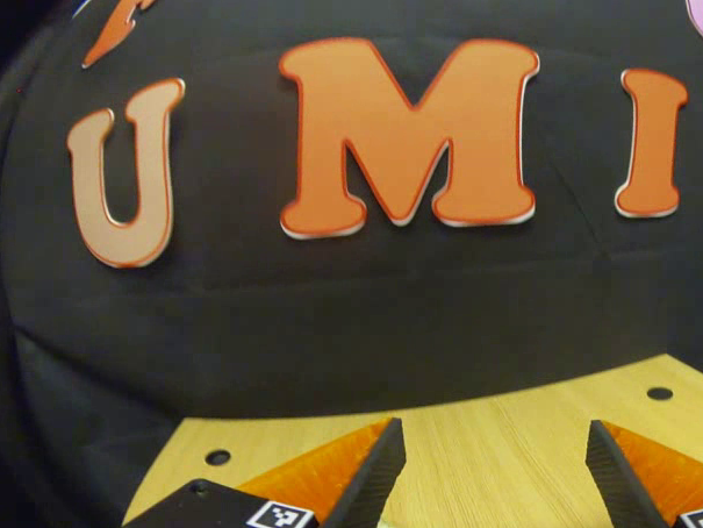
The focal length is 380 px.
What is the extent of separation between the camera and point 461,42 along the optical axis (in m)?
0.449

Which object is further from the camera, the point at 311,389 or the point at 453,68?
the point at 311,389

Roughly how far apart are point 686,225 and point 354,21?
2.427ft

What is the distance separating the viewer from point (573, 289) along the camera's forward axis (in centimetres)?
54.9

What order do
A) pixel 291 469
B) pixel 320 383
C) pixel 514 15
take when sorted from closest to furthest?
pixel 291 469 → pixel 514 15 → pixel 320 383

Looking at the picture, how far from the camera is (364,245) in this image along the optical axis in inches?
21.40

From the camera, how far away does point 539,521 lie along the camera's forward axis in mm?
296

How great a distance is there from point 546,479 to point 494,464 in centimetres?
7.7

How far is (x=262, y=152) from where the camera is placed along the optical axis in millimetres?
535

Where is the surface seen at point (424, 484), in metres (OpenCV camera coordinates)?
(0.067, 0.327, 0.407)

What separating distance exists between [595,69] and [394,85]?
33.7cm

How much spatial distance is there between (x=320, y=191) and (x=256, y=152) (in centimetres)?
12.7

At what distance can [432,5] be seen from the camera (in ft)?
1.429

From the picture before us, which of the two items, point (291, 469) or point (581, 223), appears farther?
point (581, 223)

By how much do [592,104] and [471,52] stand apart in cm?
22.1

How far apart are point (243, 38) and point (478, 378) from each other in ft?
2.540

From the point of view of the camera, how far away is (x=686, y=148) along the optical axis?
0.452 metres

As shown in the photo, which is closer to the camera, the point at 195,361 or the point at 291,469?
the point at 291,469

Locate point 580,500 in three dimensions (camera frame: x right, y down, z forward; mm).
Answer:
(250, 348, 313)

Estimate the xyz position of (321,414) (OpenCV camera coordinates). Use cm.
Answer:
(-7.9, 31.9, 66.9)

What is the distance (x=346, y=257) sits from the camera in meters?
0.557

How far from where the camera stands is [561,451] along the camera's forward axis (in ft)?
1.361

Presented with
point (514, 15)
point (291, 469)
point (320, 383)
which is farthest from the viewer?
point (320, 383)
